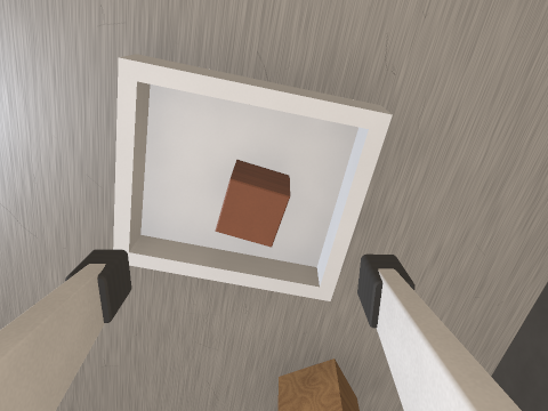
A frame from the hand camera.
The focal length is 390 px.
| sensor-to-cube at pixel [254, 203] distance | 163 millimeters |
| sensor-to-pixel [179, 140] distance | 180 millimeters |
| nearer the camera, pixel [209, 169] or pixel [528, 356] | pixel [209, 169] |
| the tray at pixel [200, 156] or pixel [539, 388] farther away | pixel [539, 388] |
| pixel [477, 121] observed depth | 176 millimeters |
